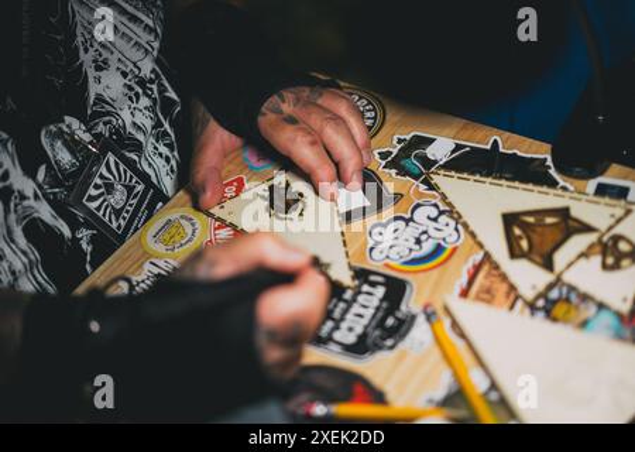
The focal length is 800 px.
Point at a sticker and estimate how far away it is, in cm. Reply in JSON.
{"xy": [464, 160], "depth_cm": 64.9}
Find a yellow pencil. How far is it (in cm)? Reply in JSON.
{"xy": [377, 413], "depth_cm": 50.6}
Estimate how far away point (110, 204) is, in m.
0.67
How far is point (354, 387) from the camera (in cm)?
52.4
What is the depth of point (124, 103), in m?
0.70
